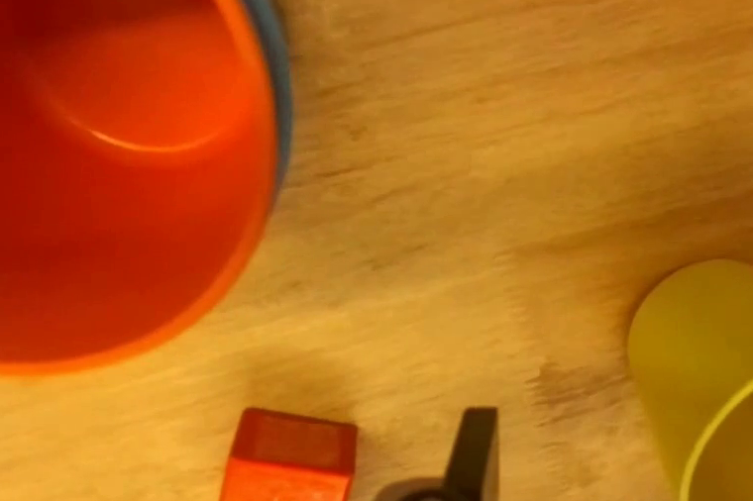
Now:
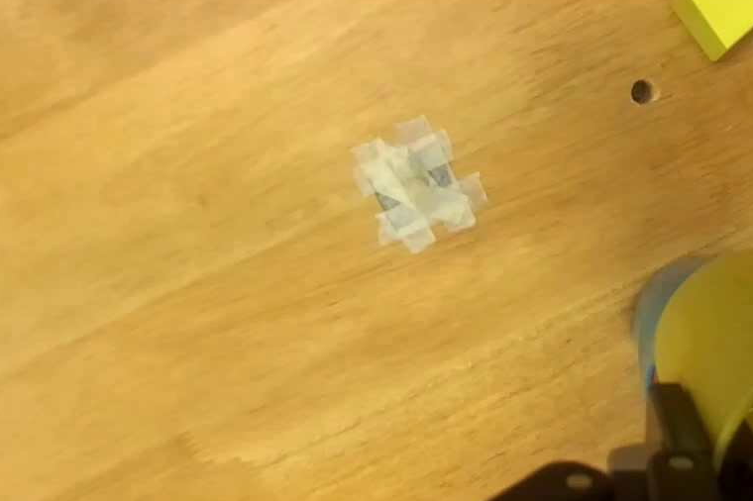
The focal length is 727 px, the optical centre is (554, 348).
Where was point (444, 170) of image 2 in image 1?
out of view
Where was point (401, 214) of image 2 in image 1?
out of view
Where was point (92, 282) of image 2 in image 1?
out of view
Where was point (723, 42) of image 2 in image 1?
out of view
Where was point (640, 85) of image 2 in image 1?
out of view
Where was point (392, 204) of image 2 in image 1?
out of view
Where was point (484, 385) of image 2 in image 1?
out of view
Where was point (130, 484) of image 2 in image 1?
out of view
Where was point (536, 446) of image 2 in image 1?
out of view
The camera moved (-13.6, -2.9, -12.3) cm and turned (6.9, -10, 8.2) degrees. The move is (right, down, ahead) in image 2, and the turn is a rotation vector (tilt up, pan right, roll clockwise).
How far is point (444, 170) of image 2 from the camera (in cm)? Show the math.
Same point in image 1: out of view, so can't triangulate
Estimated depth: about 29.6 cm
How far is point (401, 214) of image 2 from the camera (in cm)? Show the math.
Same point in image 1: out of view, so can't triangulate
Estimated depth: about 30.0 cm
